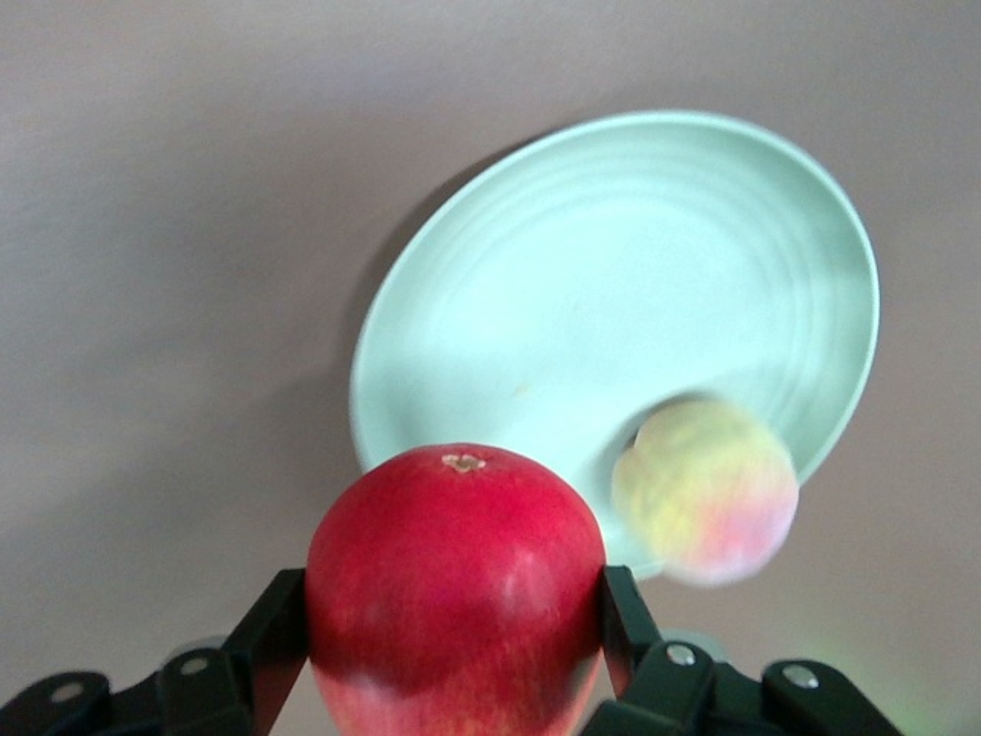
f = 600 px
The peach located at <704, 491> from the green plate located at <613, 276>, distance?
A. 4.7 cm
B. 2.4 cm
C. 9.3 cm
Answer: C.
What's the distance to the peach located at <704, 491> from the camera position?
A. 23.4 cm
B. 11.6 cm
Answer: A.
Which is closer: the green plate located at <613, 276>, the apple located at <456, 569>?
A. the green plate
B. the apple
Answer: B.
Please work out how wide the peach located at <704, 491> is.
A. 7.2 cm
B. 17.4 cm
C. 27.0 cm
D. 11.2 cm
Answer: A.
